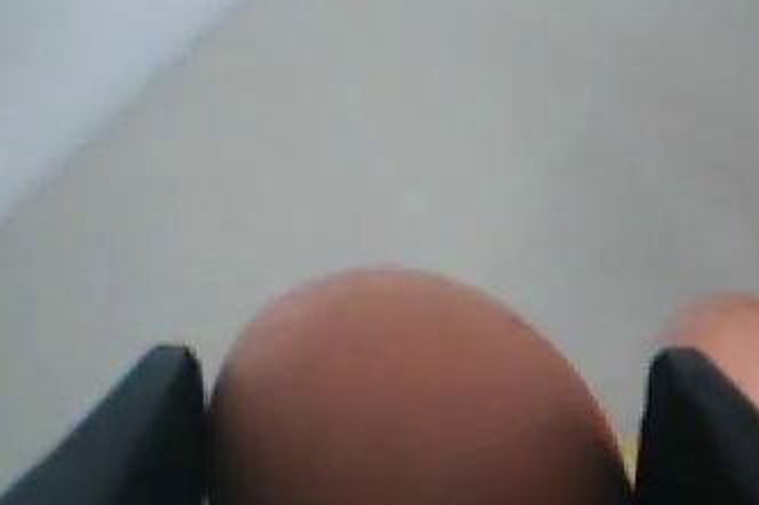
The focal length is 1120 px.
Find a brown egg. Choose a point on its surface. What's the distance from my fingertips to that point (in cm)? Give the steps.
Where the fingertips would meet: at (430, 427), depth ≈ 12.0 cm
Brown egg: at (421, 494), depth ≈ 10.0 cm
Forward = object depth - fingertip depth = 10.0 - 12.0 = -2.0 cm
Right of the fingertips ≈ -0.1 cm
Down from the fingertips ≈ 0.1 cm
Straight-line distance = sqrt(forward^2 + right^2 + down^2) = sqrt((-2.0)^2 + (-0.1)^2 + 0.1^2) = 2.0 cm
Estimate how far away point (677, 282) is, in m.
0.36
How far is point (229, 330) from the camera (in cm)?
50.6
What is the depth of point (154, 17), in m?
0.70
